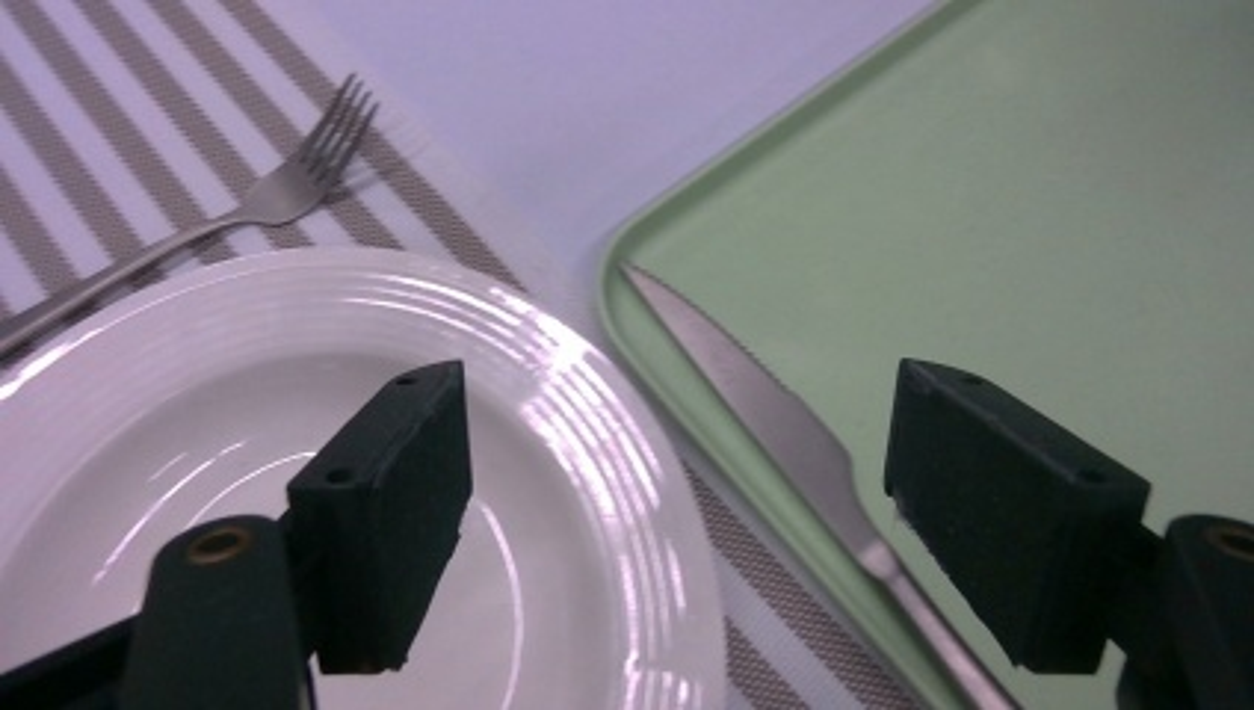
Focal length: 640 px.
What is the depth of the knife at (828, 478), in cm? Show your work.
True span ≈ 1.9 cm
Edge pixels: (805, 497), (851, 460)
Span in pixels = √((851 - 805)² + (497 - 460)²) = 59 px
Depth = focal length · true span / span in pixels = 640 · 1.9 / 59 = 20.6 cm
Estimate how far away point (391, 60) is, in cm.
26.4
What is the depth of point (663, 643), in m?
0.158
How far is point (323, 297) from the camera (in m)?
0.190
